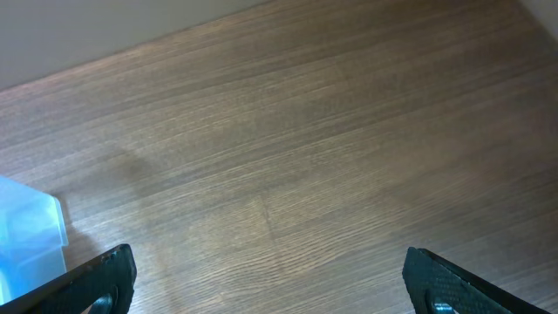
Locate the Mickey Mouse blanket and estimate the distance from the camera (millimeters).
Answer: Not in the image
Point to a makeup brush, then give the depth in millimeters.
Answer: Not visible
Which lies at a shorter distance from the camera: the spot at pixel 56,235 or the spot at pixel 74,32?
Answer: spot at pixel 56,235
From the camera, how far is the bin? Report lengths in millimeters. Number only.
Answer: 277
